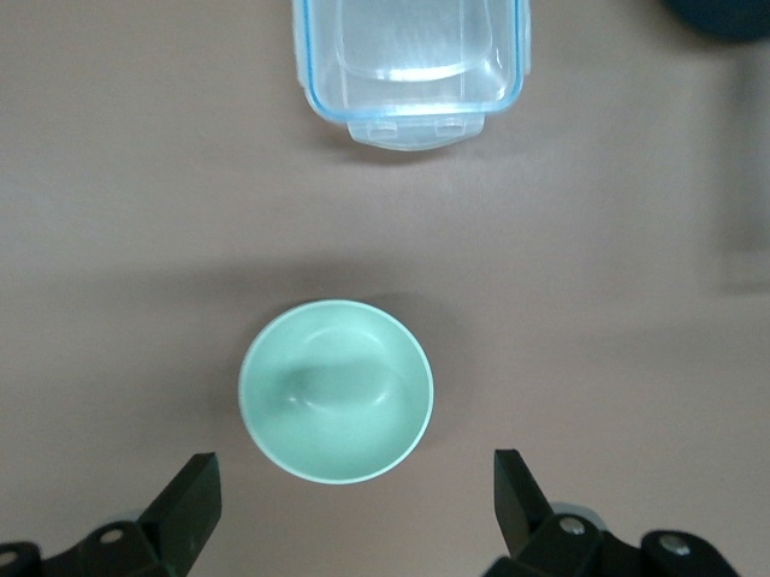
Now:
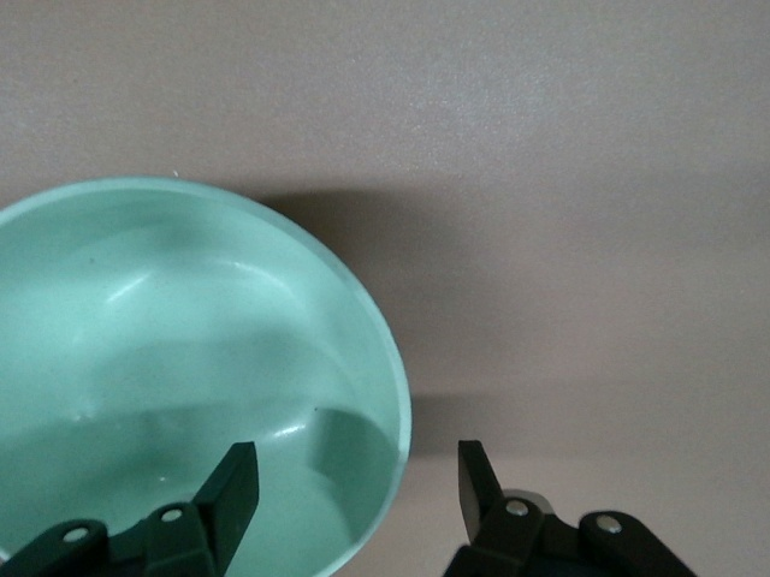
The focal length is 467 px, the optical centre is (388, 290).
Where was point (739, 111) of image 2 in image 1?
[567, 248]
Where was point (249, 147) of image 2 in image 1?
[358, 274]
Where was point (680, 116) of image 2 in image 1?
[542, 251]
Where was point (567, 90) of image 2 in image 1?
[492, 244]
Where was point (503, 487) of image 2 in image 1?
[482, 431]
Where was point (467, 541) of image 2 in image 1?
[466, 462]
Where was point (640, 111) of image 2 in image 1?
[525, 250]
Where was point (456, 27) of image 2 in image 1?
[443, 222]
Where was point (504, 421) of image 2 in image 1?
[479, 395]
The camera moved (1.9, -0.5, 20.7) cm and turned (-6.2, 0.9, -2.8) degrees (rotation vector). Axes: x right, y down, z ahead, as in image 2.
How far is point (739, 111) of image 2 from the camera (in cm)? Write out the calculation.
In image 1: (567, 248)
Lens distortion: small
Without the rotation = (567, 248) rotated by (6.2, -0.9, 2.8) degrees = (564, 206)
Parallax in x = 564 - 739 = -175 px
Pixels from centre = 564 - 388 = 176 px
Depth = (focal length * move right - pixels from centre * move ahead) / parallax = (467 * 1.9 - 176 * 20.7) / (-175) = (887.3 - 3643.2) / (-175) = -2755.9 / (-175) = 15.7 cm
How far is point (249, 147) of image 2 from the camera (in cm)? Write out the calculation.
In image 1: (358, 274)
Lens distortion: small
Without the rotation = (358, 274) rotated by (6.2, -0.9, 2.8) degrees = (352, 221)
Parallax in x = 352 - 249 = 103 px
Pixels from centre = 352 - 388 = -36 px
Depth = (focal length * move right - pixels from centre * move ahead) / parallax = (467 * 1.9 - (-36) * 20.7) / 103 = (887.3 - (-745.2)) / 103 = 1632.5 / 103 = 15.8 cm
